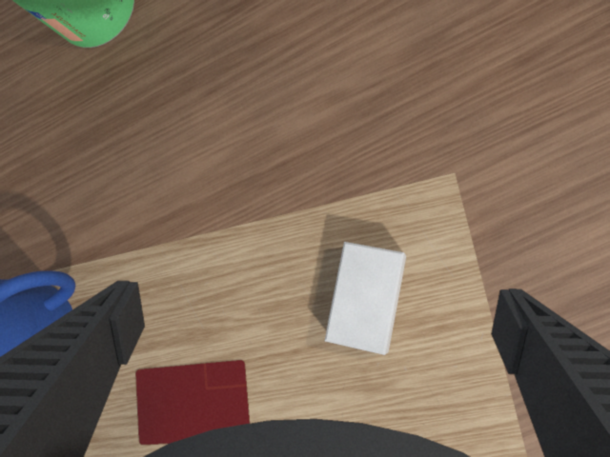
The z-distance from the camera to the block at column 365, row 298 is 0.347m.
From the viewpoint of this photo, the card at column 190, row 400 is 0.393m away.
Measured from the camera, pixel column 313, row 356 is 0.378m away.
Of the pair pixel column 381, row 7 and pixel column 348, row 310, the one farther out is pixel column 381, row 7.
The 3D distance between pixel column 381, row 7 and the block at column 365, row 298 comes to 0.216m.
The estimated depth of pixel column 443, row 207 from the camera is 0.372m.
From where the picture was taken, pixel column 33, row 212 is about 0.447m away.
